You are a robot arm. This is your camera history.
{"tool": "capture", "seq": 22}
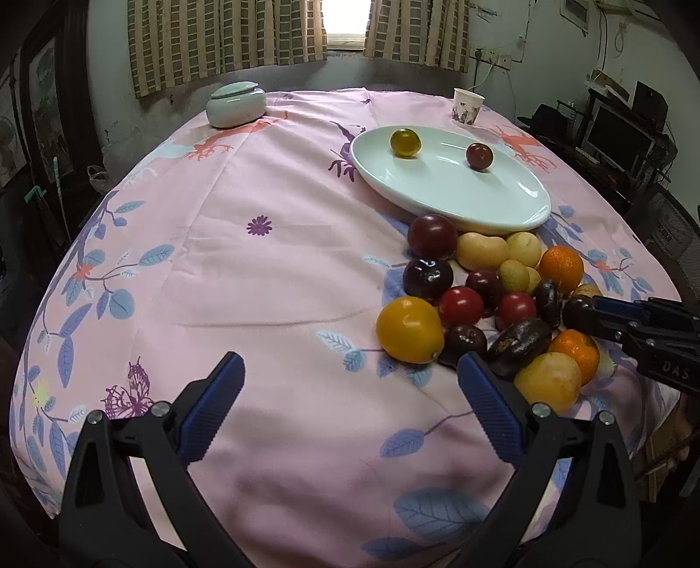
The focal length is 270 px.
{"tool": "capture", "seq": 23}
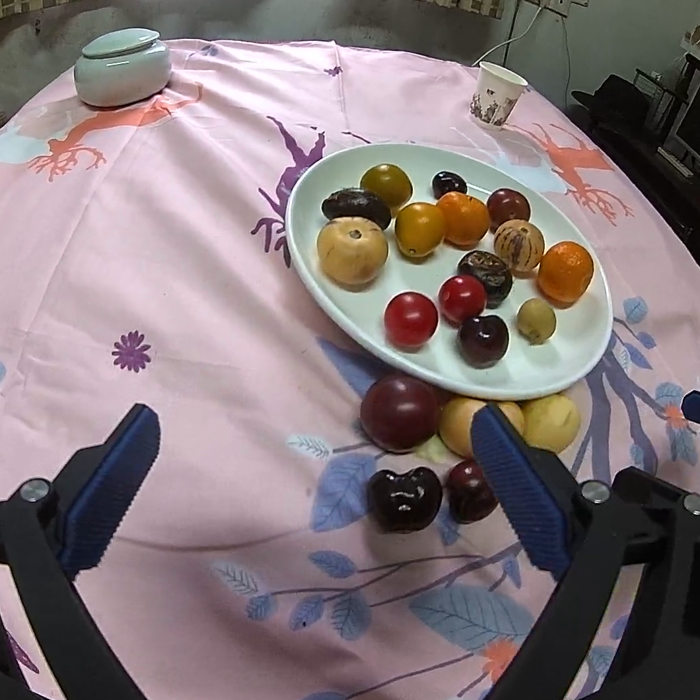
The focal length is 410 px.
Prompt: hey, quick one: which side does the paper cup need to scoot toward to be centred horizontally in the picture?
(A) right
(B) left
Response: B

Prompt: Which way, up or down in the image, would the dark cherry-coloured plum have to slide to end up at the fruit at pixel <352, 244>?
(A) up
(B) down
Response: A

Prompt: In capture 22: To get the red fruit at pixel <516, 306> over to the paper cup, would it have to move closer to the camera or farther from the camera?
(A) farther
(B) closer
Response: A

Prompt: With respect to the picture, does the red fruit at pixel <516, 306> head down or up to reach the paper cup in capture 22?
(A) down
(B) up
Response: B

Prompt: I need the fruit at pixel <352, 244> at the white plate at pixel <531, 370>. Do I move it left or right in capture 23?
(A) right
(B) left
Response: A

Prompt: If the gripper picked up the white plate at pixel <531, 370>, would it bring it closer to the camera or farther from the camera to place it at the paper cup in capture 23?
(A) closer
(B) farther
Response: B

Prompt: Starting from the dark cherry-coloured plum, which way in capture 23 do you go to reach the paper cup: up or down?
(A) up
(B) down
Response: A

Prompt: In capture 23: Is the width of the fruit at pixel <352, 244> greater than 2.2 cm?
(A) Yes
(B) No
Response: A

